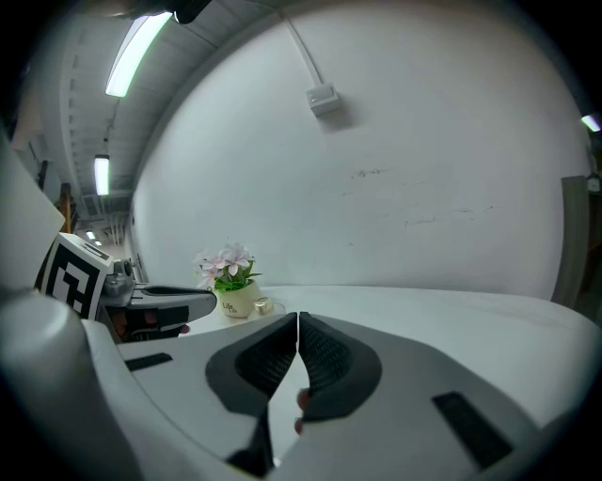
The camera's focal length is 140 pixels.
I'd like to know the distance between point column 299, row 179 and point column 342, row 264. (in metres) Format: JSON
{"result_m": 0.282}

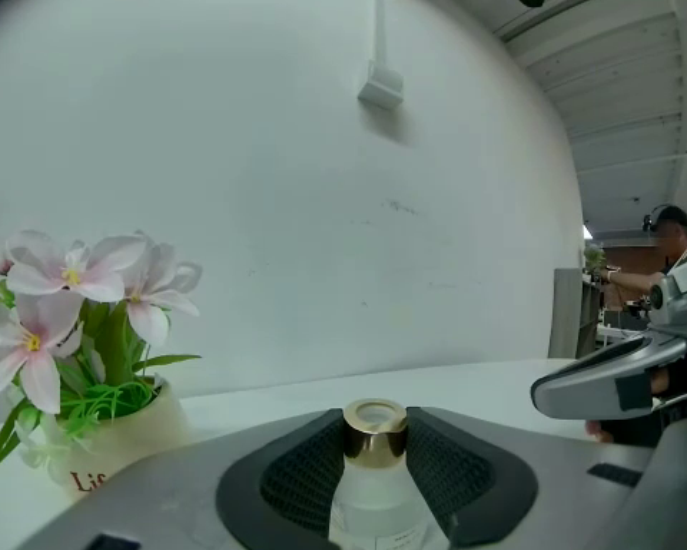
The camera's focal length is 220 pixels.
I'd like to know the distance between point column 236, row 308 and point column 284, row 297. (in metres) Format: JSON
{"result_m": 0.068}

